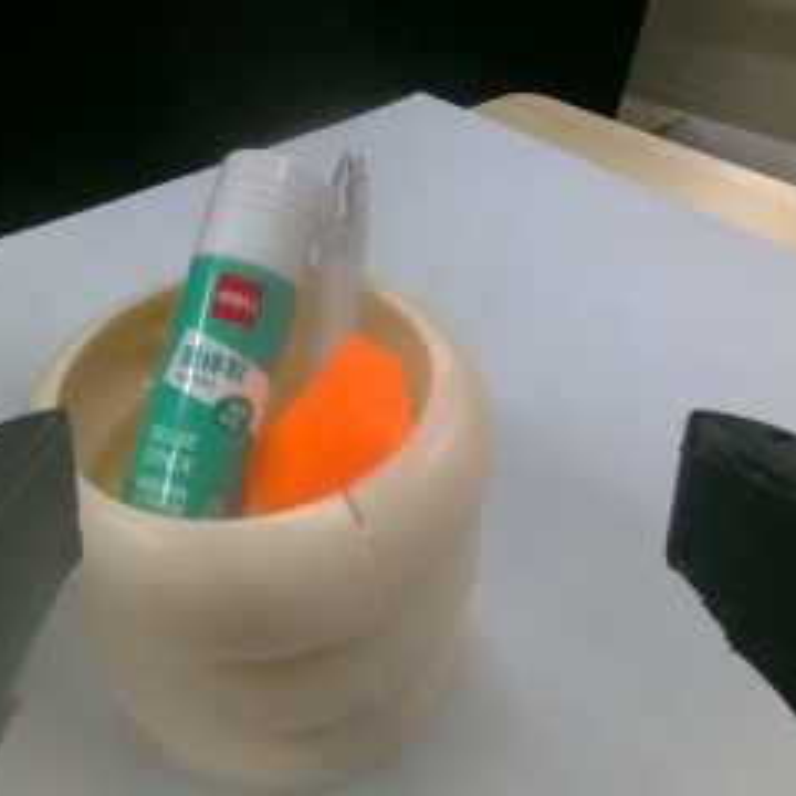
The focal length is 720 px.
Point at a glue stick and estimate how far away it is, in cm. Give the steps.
Pixel: (213, 379)
Edge pixels: (173, 321), (278, 351)
Size in the image = √((278 - 173)² + (351 - 321)²) = 109 px
Physical size ≈ 2.3 cm
Depth = focal length × physical size / size in the image = 720 × 2.3 / 109 = 15.2 cm
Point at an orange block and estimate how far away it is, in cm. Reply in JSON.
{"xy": [346, 422], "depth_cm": 13.3}
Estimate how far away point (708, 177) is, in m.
0.44
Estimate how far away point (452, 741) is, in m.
0.19
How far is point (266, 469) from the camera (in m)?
0.15
